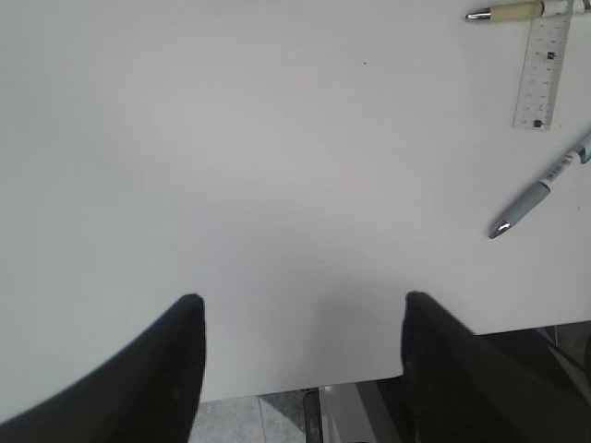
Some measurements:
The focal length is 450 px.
Input: To shove the grey pen at (579, 154) toward the middle of the image, which side of it do you press on, right or left?
Output: right
Input: In a left-right flipped copy of this image, is the ruler at (548, 31) to the right or left of the gripper?
Output: left
